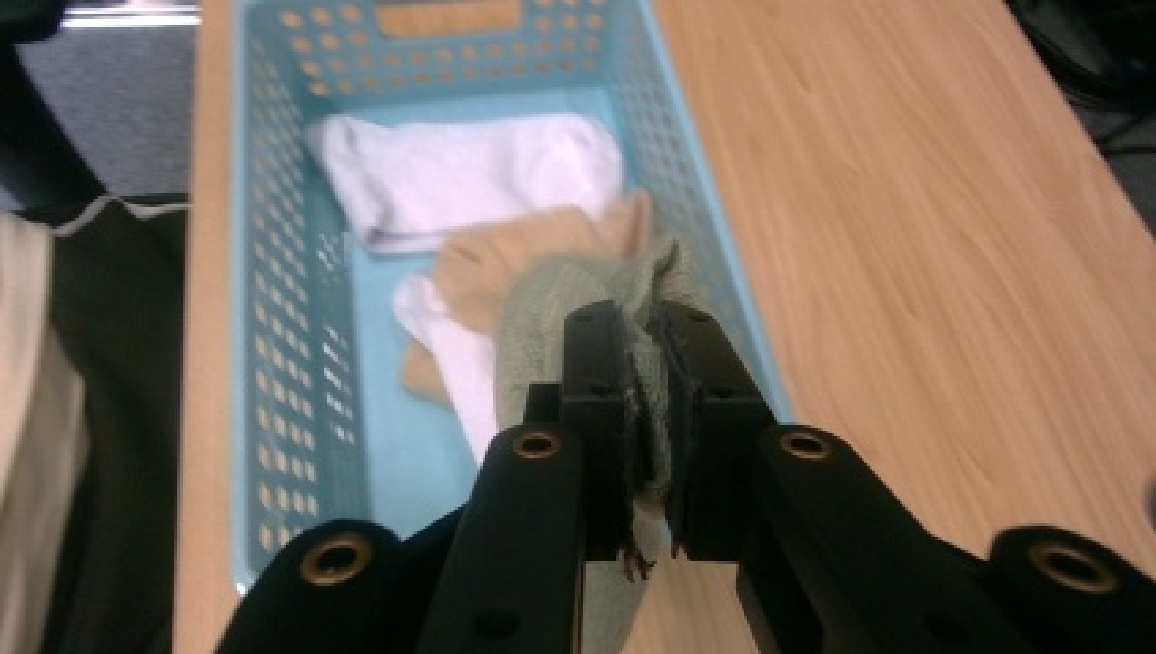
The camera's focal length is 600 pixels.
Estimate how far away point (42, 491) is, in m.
0.275
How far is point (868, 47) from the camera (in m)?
0.442
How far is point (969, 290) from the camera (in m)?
0.370
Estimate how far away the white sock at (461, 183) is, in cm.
34.0
